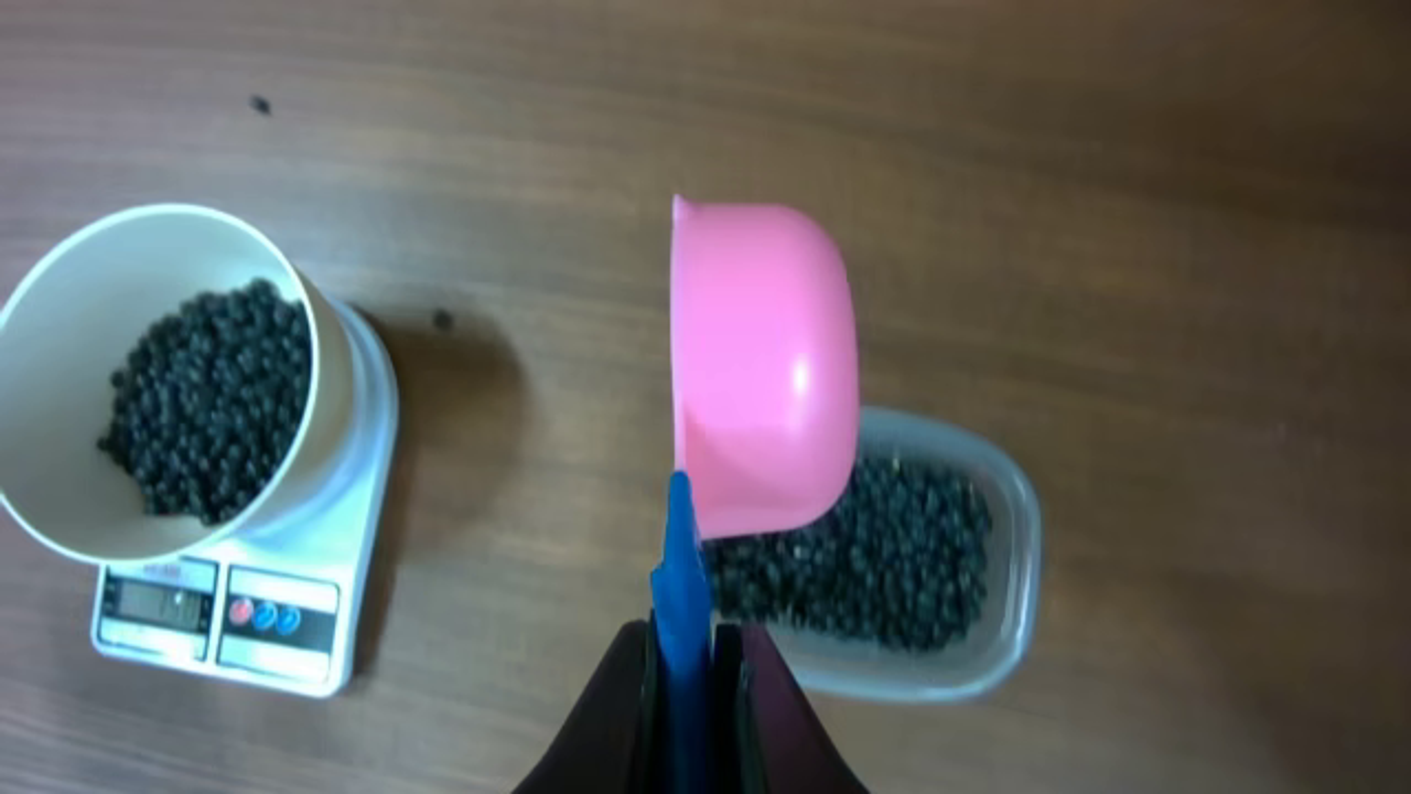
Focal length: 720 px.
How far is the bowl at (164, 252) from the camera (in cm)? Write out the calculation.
Actual size ~ 16.7 cm
Edges: (176, 206), (176, 552)
Size in pixels = 552 - 206 = 346 px
Distance from the camera = focal length * actual size / size in pixels = 720 * 16.7 / 346 = 34.8 cm
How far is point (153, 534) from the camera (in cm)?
34.7
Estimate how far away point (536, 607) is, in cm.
39.4
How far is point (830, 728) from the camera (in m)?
0.370
